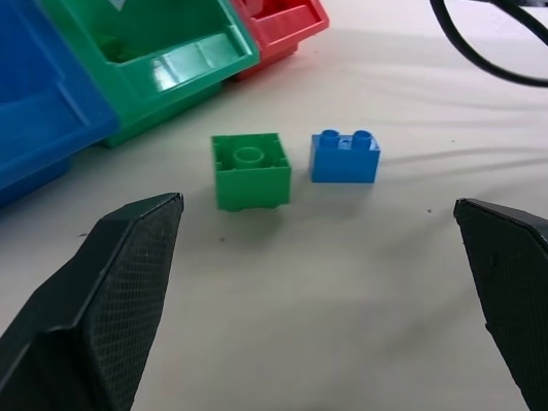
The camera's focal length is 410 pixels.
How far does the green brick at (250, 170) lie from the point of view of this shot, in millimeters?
164 mm

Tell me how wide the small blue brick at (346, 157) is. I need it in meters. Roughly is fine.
0.03 m

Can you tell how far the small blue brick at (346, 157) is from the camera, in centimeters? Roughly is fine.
19 cm

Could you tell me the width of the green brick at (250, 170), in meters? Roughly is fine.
0.03 m

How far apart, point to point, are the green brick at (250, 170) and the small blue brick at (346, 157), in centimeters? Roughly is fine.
5 cm

